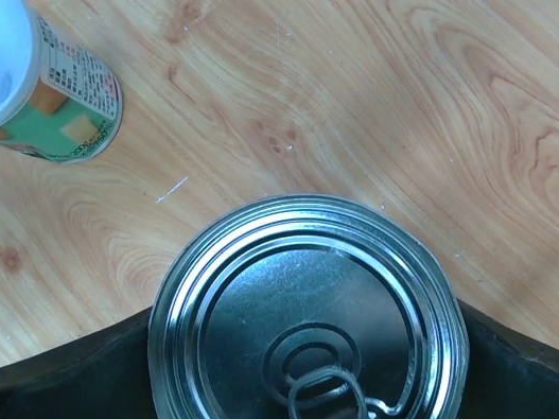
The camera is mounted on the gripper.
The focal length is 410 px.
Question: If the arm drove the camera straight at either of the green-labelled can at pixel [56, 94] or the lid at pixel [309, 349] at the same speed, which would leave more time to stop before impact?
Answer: the green-labelled can

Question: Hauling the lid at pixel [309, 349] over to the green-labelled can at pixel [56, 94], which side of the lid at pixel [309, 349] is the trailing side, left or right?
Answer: right

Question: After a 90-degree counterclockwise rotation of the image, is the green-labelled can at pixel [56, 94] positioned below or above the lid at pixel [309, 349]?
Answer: below

